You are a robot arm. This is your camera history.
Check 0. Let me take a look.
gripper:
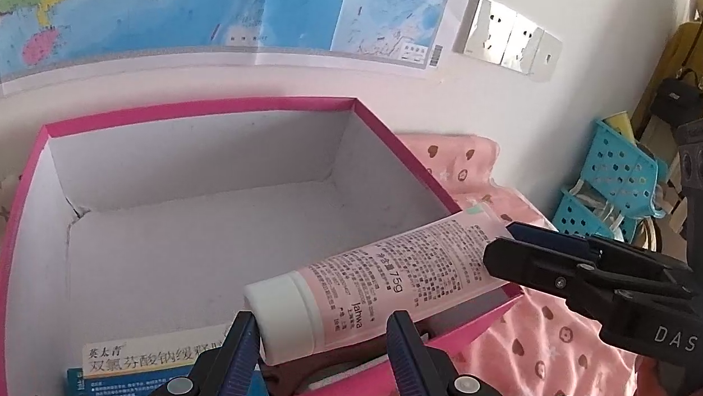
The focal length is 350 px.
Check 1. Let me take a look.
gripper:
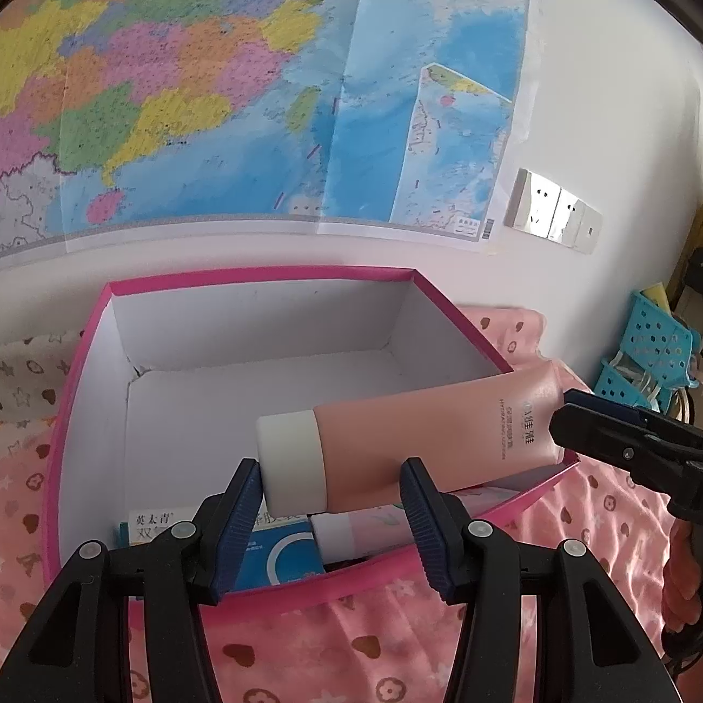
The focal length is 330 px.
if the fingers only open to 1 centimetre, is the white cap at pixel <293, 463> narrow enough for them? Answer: no
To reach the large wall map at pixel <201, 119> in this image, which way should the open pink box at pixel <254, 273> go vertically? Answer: up
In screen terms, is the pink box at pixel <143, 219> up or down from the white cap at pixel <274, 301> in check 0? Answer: up
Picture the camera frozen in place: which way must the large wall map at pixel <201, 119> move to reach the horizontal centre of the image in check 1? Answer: right
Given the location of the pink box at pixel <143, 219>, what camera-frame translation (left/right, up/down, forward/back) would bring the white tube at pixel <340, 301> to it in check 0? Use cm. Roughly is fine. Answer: left 17 / up 4 / forward 17
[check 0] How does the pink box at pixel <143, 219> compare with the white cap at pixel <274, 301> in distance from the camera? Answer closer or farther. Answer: farther
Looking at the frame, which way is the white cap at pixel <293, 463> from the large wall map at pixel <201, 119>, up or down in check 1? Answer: down
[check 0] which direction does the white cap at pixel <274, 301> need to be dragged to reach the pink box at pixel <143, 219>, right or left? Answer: left
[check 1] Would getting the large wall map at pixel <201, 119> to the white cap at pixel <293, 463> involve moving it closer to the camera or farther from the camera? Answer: closer
